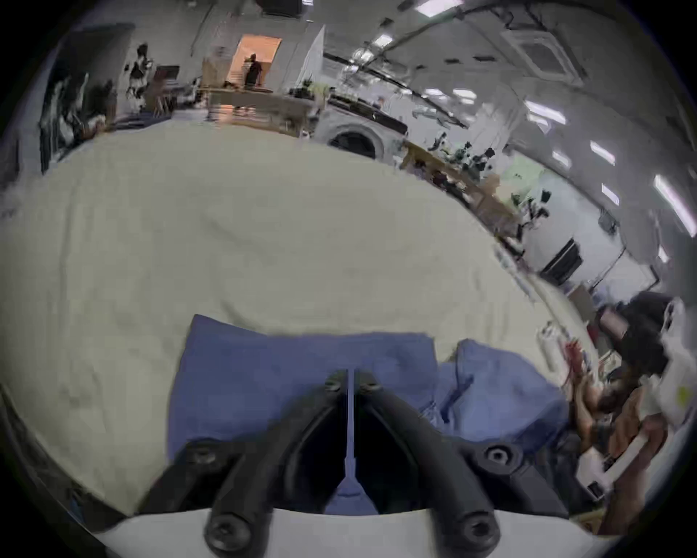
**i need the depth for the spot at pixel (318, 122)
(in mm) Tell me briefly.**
Estimated at 1061 mm.

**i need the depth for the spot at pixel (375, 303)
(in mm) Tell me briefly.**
Estimated at 247 mm.

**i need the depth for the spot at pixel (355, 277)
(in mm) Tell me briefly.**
Estimated at 265 mm.

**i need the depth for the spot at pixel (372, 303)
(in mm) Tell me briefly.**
Estimated at 244 mm.

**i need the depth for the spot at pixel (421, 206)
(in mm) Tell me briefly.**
Estimated at 627 mm.

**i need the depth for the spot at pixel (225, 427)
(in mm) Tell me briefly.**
Estimated at 102 mm.

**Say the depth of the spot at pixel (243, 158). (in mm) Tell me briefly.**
Estimated at 397 mm.

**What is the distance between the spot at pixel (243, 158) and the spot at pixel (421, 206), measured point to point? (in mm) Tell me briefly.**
Close to 542 mm.

